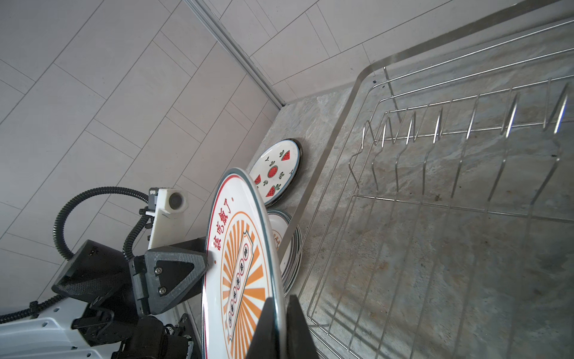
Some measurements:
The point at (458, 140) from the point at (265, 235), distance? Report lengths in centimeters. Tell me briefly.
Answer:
Roughly 35.5 cm.
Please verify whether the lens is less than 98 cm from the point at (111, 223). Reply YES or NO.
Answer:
YES
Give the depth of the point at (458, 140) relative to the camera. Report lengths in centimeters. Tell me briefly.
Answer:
I'd estimate 29.4 cm.
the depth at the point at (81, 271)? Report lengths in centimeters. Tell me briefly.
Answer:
About 24.7 cm from the camera.
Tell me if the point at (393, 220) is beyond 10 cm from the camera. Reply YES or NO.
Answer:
YES
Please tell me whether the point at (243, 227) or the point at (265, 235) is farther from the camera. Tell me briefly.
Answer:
That's the point at (243, 227).
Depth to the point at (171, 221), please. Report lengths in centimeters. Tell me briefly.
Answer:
Depth: 26.0 cm.
